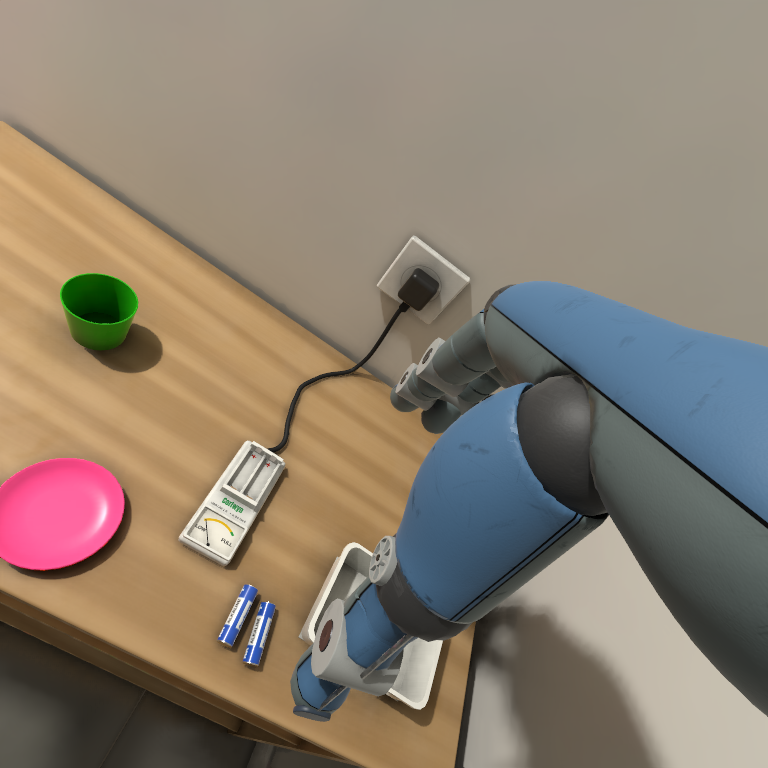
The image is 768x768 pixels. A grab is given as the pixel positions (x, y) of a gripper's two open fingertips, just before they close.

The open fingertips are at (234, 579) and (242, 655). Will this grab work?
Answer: No

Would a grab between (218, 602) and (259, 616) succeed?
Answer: No

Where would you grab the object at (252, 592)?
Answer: [[218, 654], [249, 579]]

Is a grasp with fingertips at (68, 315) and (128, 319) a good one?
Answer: No

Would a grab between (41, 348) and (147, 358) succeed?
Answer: No

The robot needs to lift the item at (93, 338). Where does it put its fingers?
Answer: [[46, 311], [147, 322]]

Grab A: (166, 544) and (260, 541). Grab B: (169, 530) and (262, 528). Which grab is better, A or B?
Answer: B

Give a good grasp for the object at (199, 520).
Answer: [[204, 480], [267, 517]]

